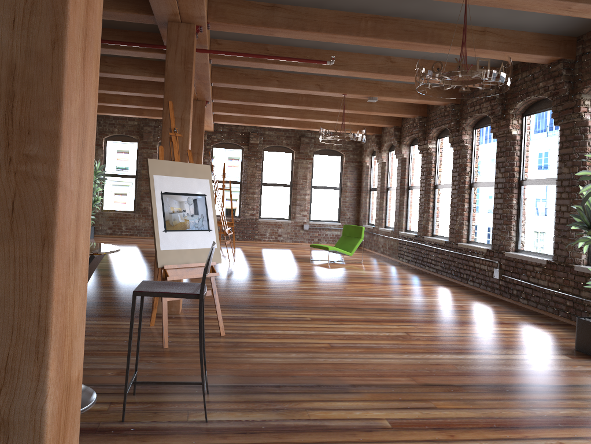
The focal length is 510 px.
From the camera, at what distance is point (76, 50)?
112 centimetres

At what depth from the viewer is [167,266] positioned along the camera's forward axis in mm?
4353

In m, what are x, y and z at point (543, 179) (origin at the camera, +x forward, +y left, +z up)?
(6.92, -3.36, 0.58)

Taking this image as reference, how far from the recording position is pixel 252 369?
12.7 feet

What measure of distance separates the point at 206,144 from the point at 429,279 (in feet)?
25.8

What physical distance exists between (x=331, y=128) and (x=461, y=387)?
5436mm

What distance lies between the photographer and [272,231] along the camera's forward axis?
14.9 meters

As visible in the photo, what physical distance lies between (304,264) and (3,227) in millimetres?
9387

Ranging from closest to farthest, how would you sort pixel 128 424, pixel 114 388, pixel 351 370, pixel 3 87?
pixel 3 87, pixel 128 424, pixel 114 388, pixel 351 370

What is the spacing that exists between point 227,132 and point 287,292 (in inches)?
329

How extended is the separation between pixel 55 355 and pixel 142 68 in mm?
7728

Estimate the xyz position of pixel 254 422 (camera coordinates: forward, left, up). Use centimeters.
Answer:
(296, 23, -113)

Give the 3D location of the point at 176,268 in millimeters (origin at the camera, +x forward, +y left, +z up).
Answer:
(4459, 1029, -399)

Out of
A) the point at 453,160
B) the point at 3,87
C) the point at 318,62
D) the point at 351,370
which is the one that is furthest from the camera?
the point at 453,160

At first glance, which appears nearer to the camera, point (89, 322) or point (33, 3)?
point (33, 3)

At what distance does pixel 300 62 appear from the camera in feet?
20.9

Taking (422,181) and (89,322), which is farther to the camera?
(422,181)

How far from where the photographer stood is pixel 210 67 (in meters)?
7.86

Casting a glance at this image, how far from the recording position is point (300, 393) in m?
3.43

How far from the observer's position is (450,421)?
311 cm

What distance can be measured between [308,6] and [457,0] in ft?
5.54

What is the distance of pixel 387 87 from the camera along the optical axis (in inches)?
343

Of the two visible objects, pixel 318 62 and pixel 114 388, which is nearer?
pixel 114 388
